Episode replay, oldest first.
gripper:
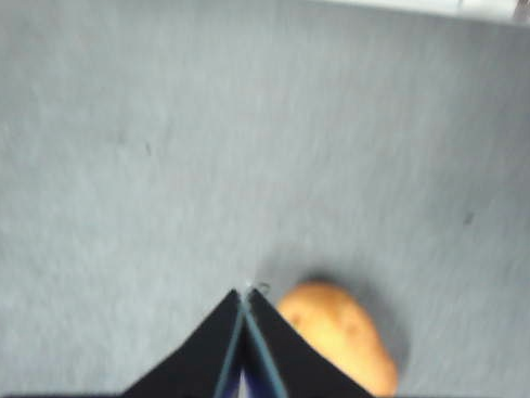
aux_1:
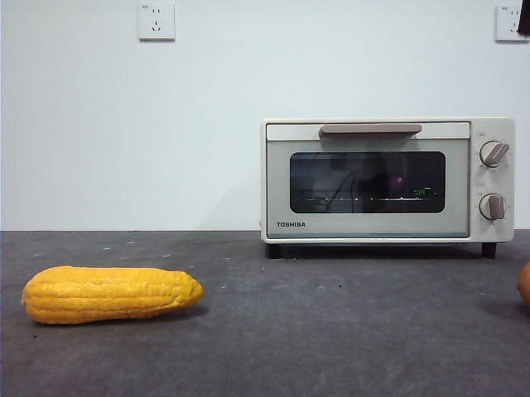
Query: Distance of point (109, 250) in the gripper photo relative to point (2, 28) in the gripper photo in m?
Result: 0.219
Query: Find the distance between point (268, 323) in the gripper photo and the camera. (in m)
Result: 0.108
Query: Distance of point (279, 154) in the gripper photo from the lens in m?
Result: 0.377
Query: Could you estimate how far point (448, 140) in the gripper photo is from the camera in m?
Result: 0.366
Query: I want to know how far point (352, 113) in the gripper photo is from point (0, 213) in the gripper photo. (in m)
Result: 0.293
